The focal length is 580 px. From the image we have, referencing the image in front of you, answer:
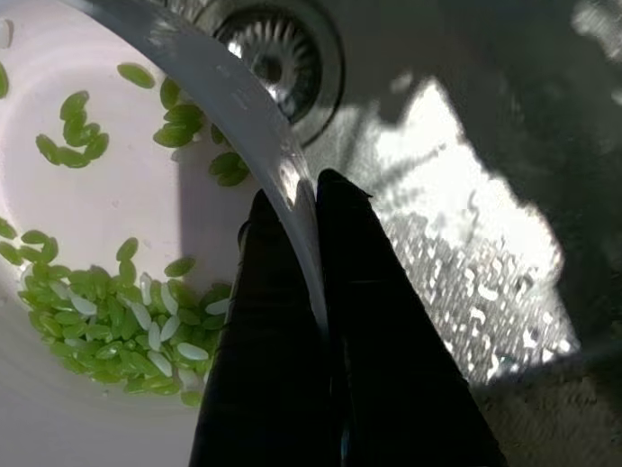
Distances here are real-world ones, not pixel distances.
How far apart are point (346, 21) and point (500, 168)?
0.126 metres

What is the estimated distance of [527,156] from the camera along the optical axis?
344mm

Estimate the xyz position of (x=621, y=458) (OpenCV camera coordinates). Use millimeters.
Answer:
(200, 146, 395)

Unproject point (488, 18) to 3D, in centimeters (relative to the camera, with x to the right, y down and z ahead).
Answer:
(9.6, -11.7, 32.1)

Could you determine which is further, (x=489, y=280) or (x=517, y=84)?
(x=489, y=280)

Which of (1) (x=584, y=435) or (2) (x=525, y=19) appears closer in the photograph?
(2) (x=525, y=19)

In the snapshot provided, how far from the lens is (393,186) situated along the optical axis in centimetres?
37.3

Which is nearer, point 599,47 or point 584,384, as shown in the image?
point 599,47

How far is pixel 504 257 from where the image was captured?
371 mm

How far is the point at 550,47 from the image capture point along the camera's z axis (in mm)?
318

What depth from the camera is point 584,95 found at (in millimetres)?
322

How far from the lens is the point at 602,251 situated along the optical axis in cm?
35.2

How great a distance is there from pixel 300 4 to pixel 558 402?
30.5 cm

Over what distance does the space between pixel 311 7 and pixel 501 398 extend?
0.944 ft

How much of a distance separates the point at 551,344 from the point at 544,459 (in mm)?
90

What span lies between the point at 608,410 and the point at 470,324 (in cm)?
10.0

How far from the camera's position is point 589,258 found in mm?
356

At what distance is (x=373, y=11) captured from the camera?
337 millimetres

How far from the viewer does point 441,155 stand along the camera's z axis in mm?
358

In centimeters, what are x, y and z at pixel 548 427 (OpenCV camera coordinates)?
(15.8, 13.1, 40.5)
